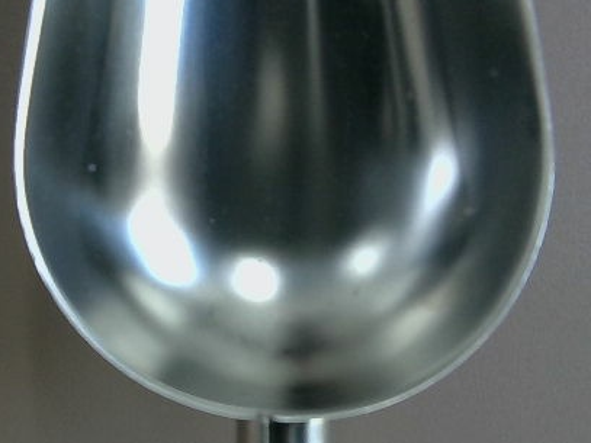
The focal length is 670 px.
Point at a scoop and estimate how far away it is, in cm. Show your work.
Location: (285, 167)
Edge pixels: (66, 313), (504, 313)
Span in the image = 504 − 66 = 438 px
Real span ≈ 8.8 cm
Depth = focal length × real span ÷ span in the image = 670 × 8.8 ÷ 438 = 13.5 cm
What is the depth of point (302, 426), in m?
0.119
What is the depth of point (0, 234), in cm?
19.4
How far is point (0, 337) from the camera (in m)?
0.200
